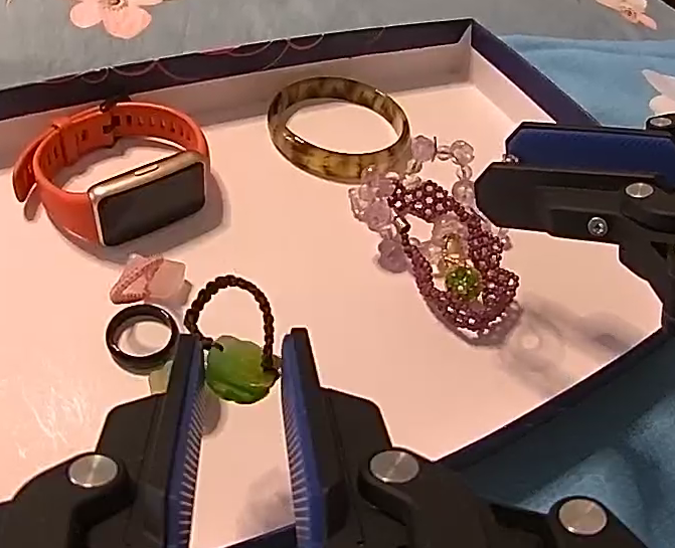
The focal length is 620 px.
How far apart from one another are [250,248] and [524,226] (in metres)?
0.10

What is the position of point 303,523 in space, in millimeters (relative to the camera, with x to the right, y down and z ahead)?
(-4, 35, 82)

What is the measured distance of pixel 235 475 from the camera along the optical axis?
16.3cm

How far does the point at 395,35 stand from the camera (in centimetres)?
28.4

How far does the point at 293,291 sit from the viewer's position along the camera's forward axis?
0.21m

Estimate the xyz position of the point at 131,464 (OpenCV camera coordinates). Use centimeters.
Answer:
(-2.9, 2.9, 8.5)

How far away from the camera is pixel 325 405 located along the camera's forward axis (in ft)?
0.33

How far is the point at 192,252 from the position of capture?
0.21 meters

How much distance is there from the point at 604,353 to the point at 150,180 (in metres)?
0.17

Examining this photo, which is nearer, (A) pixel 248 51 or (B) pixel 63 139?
(B) pixel 63 139

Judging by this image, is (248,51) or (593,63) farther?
(593,63)

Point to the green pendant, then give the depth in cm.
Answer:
[237,375], 13.4 cm

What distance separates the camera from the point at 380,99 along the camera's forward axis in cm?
27.6

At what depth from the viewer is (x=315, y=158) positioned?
9.53 inches

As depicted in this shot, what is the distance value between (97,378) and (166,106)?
0.12 m

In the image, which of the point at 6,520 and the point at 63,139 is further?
the point at 63,139

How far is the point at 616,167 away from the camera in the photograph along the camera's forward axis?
165 mm

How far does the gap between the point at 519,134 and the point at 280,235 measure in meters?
0.09
